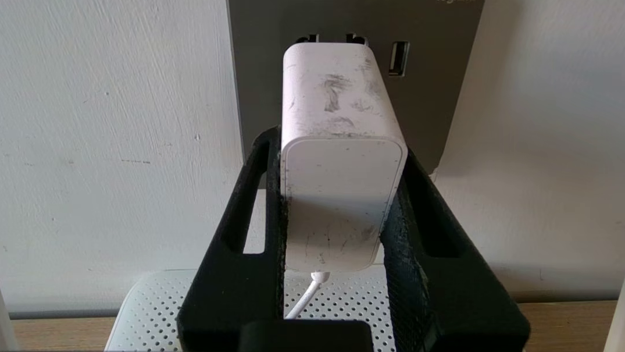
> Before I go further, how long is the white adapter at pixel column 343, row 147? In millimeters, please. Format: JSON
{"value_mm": 70}
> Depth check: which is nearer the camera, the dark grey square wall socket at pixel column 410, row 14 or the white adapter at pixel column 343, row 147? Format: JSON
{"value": "white adapter"}
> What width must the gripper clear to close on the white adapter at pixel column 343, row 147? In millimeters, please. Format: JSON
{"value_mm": 29}
